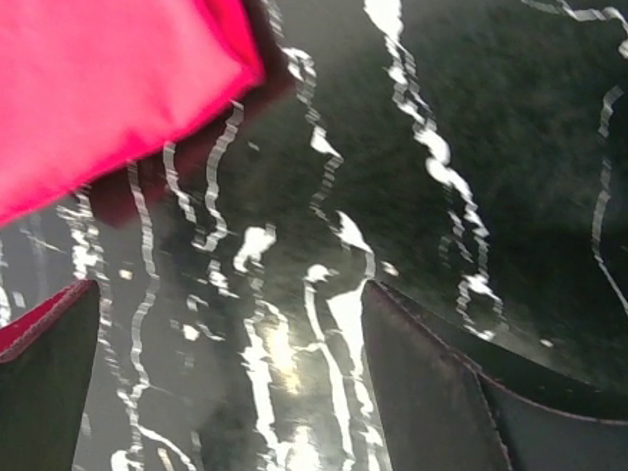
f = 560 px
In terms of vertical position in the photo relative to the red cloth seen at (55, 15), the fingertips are further down.
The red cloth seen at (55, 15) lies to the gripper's left.
